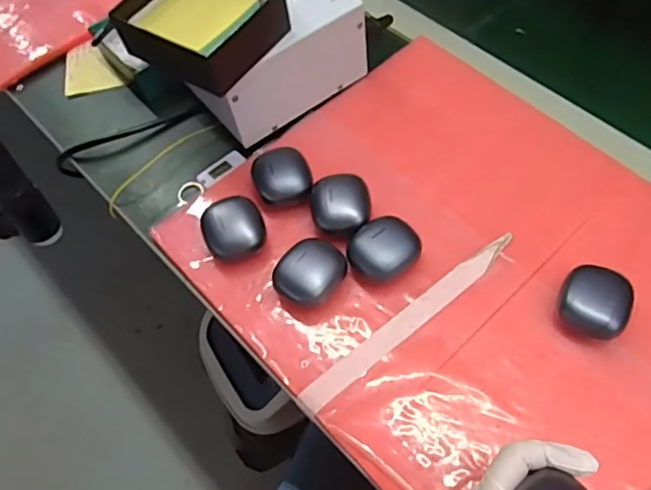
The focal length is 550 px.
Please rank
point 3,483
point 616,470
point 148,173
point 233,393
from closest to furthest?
point 616,470
point 148,173
point 233,393
point 3,483

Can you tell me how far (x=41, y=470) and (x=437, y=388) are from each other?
112.1 cm

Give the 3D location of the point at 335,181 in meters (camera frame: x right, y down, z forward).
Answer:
(0.011, -0.054, 0.477)

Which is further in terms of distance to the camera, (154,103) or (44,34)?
(44,34)

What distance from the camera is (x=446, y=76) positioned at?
560 millimetres

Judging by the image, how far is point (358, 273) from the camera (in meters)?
0.446

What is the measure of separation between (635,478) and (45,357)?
1.273 m

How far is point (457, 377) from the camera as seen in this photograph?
401 millimetres

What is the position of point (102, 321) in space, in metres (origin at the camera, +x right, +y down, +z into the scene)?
(-0.503, 0.178, 1.288)

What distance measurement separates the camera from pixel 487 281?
0.437m

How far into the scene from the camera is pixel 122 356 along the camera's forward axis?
4.268 ft

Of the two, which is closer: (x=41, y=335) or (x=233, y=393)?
(x=233, y=393)

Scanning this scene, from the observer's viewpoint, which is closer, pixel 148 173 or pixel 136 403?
pixel 148 173

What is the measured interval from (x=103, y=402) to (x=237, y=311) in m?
0.929

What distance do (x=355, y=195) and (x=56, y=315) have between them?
1083 millimetres

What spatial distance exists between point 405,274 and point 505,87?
0.785 feet

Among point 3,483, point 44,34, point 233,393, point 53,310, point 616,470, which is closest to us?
point 616,470

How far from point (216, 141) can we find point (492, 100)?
0.912 ft

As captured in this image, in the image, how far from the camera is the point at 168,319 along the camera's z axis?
1.335 m

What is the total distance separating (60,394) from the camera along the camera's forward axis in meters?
1.259

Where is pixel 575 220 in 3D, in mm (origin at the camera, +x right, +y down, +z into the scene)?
(216, -21, 459)

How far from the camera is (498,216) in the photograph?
471mm

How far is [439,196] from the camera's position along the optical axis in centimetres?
48.4
